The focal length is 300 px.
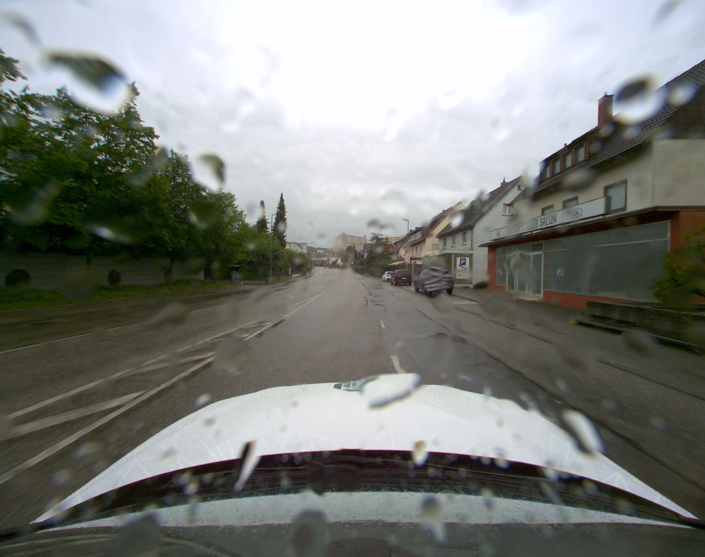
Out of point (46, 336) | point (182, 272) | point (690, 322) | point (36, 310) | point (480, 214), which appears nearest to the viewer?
point (690, 322)

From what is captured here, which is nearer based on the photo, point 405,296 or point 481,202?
point 405,296

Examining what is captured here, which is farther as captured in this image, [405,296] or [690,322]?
[405,296]

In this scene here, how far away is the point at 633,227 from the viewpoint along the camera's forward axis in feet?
31.3

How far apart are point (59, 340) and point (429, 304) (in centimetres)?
1253

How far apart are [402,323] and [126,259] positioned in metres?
19.5

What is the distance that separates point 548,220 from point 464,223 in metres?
17.7

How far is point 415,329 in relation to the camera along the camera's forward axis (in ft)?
26.1

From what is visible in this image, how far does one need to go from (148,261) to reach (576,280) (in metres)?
25.6

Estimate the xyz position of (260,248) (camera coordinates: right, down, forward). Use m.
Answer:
(-10.94, -3.51, 35.22)

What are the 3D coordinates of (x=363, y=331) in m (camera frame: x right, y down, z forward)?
(0.29, 1.34, 7.67)

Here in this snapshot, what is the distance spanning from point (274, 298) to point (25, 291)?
32.7 feet

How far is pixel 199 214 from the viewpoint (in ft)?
70.2

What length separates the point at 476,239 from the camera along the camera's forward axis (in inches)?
1110

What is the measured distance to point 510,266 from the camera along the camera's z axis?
17.6 metres

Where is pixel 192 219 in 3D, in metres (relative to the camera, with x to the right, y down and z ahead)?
(-10.13, -3.72, 18.59)

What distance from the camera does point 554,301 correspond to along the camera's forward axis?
13493mm

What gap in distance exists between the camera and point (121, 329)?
7859mm

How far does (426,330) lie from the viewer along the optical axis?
7.69 metres

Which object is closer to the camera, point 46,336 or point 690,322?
point 690,322

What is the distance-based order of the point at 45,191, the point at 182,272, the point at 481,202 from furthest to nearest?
the point at 481,202 > the point at 182,272 > the point at 45,191

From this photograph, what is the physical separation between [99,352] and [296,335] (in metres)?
3.80

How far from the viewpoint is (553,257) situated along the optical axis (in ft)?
44.6
